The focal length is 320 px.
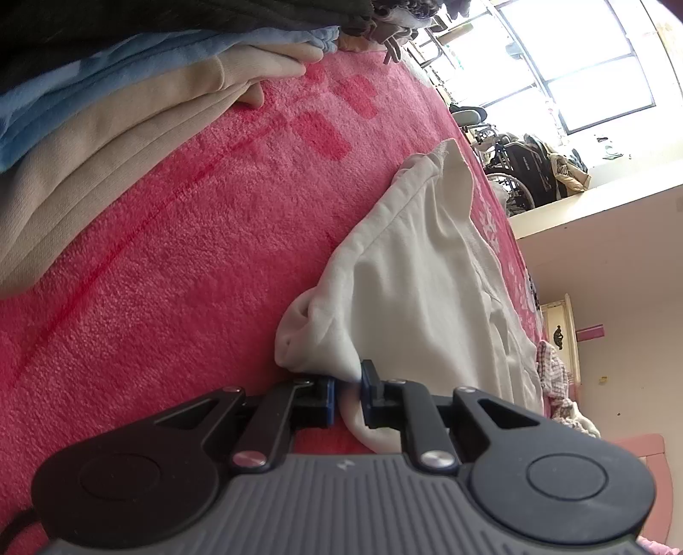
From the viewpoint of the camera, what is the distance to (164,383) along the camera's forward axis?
0.303 feet

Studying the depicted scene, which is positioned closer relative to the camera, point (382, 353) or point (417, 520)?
point (417, 520)

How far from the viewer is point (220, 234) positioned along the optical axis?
0.12 metres

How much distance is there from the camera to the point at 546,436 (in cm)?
5.9

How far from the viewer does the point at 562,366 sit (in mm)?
716

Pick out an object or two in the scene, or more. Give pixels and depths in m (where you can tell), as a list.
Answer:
- pink fleece blanket [179, 239]: 0.110 m
- wheelchair [525, 167]: 1.713 m
- white garment [418, 278]

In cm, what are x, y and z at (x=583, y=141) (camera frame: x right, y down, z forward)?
(228.6, -142.6, 219.4)

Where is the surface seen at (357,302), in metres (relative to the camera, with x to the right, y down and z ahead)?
(0.006, 0.006, 0.165)

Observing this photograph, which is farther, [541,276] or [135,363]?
[541,276]

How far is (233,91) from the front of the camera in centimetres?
10.9

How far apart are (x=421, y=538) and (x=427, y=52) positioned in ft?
9.65

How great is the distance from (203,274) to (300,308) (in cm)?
4.4

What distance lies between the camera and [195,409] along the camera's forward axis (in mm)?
76

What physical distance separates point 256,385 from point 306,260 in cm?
6.8

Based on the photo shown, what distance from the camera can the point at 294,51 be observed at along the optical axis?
5.22 inches

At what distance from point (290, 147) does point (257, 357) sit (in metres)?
0.12

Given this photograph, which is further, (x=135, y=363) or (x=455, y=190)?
(x=455, y=190)

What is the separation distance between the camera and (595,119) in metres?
2.12
